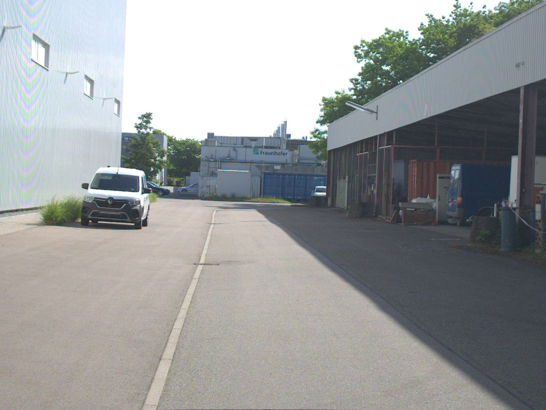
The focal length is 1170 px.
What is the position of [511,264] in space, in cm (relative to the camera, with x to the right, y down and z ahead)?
(460, 115, 2266)

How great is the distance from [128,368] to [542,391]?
3.28 meters

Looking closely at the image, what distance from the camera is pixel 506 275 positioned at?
19965mm

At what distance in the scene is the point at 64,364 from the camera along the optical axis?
9.57m

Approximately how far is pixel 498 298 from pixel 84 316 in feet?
20.0

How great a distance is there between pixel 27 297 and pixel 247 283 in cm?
474

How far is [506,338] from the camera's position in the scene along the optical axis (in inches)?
466

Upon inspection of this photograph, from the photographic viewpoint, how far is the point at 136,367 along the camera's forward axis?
31.4 ft

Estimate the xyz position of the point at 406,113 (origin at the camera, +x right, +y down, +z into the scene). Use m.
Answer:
(5.57, -3.79, 48.92)

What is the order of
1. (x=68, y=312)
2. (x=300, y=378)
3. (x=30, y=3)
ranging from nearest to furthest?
(x=300, y=378) → (x=68, y=312) → (x=30, y=3)

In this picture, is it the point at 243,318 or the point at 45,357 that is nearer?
the point at 45,357

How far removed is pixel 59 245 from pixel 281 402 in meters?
17.3

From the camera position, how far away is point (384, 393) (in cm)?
859

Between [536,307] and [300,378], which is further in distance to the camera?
[536,307]

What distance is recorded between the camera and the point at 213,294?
16.3m

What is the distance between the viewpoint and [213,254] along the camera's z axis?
2583 centimetres

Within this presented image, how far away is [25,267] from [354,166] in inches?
2173

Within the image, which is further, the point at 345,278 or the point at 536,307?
the point at 345,278

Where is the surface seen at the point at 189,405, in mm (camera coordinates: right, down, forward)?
(-579, 1379, 8107)

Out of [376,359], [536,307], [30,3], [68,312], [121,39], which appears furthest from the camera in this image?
[121,39]

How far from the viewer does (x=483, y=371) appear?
976cm

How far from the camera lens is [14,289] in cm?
1514

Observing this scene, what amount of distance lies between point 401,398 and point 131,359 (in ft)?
8.41
